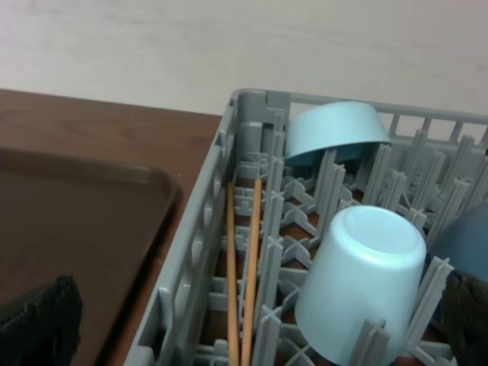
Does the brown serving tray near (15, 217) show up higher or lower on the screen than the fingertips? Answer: The brown serving tray near (15, 217) is higher in the photo.
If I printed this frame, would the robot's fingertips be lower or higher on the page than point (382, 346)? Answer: In the frame, the robot's fingertips appear higher than point (382, 346).
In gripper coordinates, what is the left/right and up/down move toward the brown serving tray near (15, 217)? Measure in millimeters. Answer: The sideways and vertical offset from the gripper's axis to the brown serving tray near (15, 217) is 236 mm to the left and 119 mm down.
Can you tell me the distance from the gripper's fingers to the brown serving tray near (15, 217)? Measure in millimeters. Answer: The distance from the fingertips to the brown serving tray near (15, 217) is 352 mm.
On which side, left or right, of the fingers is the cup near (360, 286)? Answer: The cup near (360, 286) is positioned to the gripper's right.
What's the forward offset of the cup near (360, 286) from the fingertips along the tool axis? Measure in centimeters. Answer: Looking down the gripper's axis, the fingertips are behind the cup near (360, 286) by 8.8 cm.
